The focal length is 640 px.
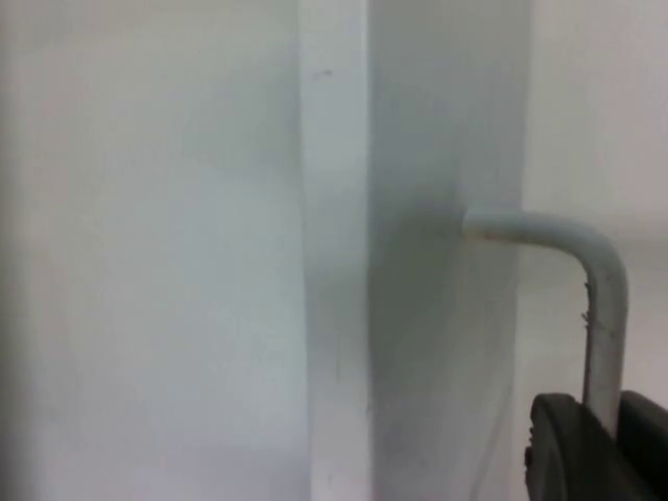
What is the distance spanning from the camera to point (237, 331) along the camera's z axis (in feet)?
0.785

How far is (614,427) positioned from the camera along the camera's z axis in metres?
0.110

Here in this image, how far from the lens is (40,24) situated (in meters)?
0.249

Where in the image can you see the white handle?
(595,283)

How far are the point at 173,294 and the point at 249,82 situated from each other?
87 millimetres

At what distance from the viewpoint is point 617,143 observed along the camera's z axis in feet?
0.558

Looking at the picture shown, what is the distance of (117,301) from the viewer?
0.860 feet

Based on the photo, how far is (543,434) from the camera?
11.0cm

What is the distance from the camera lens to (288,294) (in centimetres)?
22.8

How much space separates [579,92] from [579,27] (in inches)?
0.65

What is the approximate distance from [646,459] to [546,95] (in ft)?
0.350

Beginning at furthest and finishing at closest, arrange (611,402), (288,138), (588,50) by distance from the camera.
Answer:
(288,138) → (588,50) → (611,402)

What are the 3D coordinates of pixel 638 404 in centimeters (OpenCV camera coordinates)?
(5.1, 2.4, 11.0)

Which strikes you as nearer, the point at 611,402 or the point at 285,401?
the point at 611,402

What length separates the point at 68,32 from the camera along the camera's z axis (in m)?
0.249

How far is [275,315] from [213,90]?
0.083 metres

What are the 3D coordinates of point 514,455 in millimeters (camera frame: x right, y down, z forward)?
(53, 58, 195)

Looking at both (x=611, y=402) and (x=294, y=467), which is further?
(x=294, y=467)
